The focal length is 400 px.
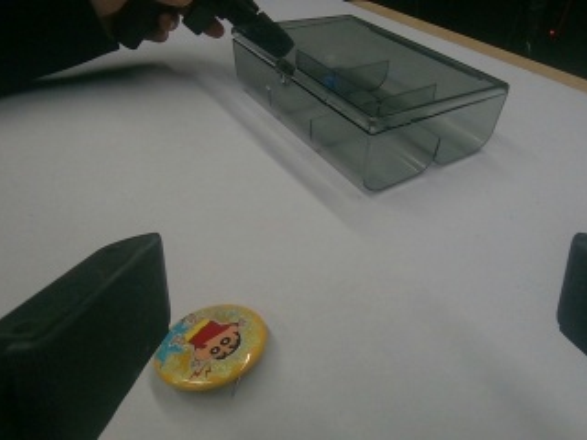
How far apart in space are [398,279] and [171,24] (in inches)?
11.67

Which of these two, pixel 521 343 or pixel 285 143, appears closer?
pixel 521 343

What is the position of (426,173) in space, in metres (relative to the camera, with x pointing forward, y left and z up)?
(0.264, -0.090, 0.032)

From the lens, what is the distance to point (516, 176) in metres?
0.264

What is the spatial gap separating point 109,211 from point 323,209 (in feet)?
0.400

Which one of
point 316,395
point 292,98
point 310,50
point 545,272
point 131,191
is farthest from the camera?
point 310,50

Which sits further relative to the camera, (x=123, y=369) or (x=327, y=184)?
(x=327, y=184)

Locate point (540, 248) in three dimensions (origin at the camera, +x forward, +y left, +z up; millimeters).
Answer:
(212, -137, -16)

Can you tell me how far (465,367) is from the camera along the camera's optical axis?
0.522 ft

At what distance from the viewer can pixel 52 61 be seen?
0.338 metres

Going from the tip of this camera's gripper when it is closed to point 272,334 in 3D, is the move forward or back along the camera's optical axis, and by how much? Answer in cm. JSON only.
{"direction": "forward", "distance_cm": 6.0}

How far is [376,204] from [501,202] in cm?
8.1

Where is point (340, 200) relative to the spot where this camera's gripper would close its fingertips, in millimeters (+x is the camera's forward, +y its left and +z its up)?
(130, -13, 18)

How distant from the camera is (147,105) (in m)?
0.333

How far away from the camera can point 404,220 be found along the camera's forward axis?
0.750ft

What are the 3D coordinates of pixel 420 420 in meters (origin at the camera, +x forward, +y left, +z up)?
(0.144, -0.047, -0.074)

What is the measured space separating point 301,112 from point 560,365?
203 mm

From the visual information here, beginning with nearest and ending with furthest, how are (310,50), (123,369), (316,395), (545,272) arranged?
(123,369), (316,395), (545,272), (310,50)

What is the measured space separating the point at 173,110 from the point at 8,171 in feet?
0.396

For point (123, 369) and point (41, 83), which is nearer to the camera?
point (123, 369)

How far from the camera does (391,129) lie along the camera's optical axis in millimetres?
222

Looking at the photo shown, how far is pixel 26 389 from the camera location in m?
0.054

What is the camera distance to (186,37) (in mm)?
466

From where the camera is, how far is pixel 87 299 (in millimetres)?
64

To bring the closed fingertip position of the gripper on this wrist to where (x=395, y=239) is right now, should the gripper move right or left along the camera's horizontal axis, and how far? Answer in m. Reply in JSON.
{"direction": "right", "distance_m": 0.040}

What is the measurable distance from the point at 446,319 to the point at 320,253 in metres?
0.069

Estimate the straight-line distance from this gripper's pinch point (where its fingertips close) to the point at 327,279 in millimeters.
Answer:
87
